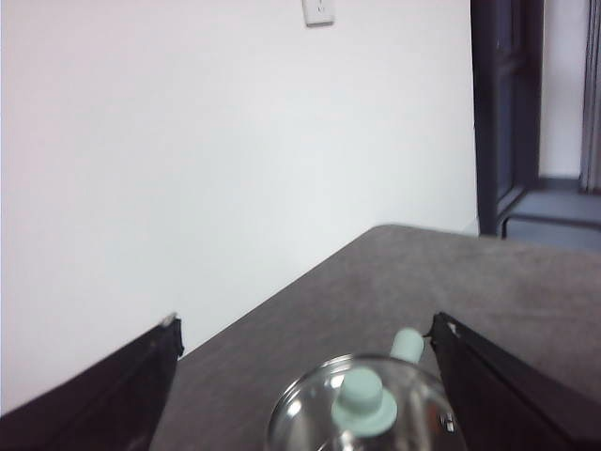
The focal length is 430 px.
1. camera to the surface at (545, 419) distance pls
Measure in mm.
That's 72 mm.
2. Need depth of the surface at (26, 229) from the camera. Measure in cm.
Its depth is about 51.8 cm.
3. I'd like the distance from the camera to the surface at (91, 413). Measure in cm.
Looks like 8.0 cm.
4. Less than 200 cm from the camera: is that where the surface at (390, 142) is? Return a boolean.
True
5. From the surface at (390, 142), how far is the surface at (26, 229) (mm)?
The distance is about 838 mm.
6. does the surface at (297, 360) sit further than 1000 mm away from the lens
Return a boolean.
False
